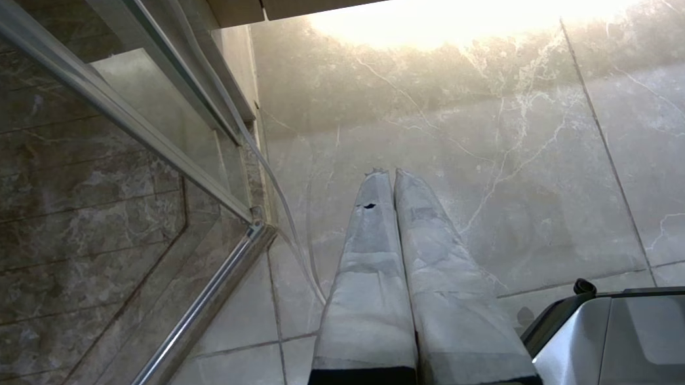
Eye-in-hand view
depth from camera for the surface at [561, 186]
26.3 inches
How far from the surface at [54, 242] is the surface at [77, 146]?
6.2 inches
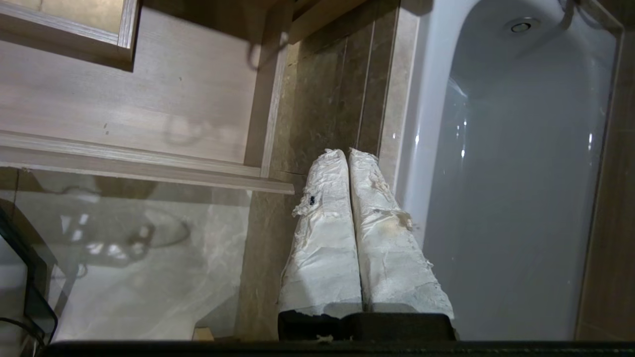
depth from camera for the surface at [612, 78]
35.8 inches
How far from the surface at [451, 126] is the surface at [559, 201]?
15.4 inches
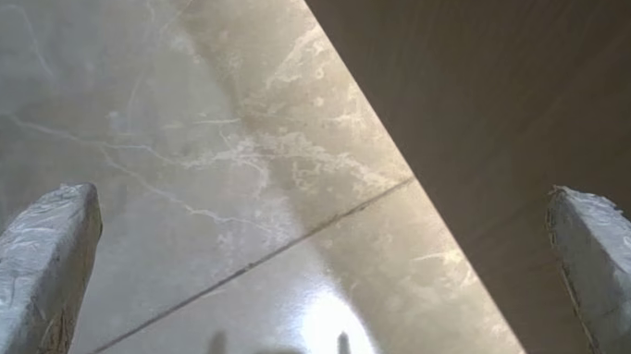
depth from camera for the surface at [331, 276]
22.7 inches
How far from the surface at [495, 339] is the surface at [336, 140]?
9.8 inches
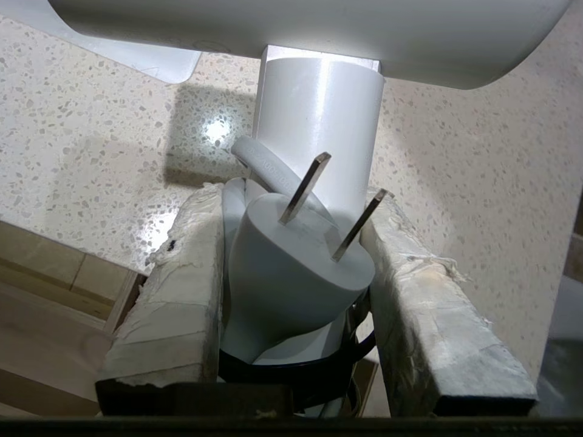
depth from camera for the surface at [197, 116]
10.8 inches
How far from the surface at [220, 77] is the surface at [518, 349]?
12.3 inches
